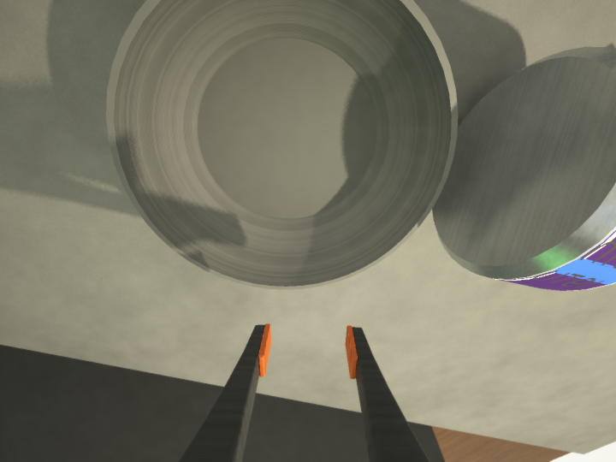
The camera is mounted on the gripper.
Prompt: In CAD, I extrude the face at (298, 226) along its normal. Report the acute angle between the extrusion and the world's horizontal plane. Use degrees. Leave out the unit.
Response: 39

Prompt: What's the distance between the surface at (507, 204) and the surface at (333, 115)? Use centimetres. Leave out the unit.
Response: 8

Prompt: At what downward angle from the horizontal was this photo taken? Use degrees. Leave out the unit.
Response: 56

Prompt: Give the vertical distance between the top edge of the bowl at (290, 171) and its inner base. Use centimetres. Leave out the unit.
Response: 3

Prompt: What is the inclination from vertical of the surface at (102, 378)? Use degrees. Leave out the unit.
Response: 0

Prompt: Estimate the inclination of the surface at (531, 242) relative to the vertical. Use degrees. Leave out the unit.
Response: 0

